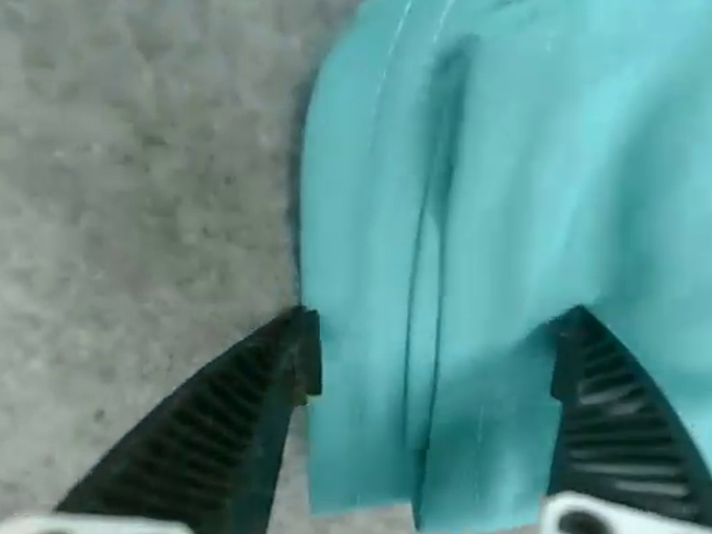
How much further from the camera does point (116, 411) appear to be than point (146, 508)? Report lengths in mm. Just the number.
54
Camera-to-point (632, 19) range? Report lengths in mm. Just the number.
92
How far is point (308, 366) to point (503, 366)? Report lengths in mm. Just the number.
39
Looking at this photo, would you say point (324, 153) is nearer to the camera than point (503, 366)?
Yes
